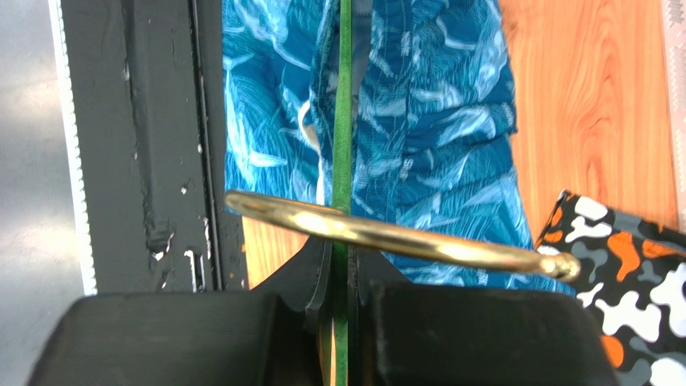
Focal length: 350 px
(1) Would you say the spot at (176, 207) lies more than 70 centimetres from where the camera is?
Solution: no
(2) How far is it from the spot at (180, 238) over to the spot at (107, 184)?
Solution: approx. 8.7 centimetres
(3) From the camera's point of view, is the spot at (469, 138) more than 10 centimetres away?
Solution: yes
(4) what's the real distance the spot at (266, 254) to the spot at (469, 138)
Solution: approx. 22.3 centimetres
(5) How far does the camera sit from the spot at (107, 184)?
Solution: approx. 33.4 centimetres
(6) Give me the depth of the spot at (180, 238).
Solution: approx. 34.3 centimetres
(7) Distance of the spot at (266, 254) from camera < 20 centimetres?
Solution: no
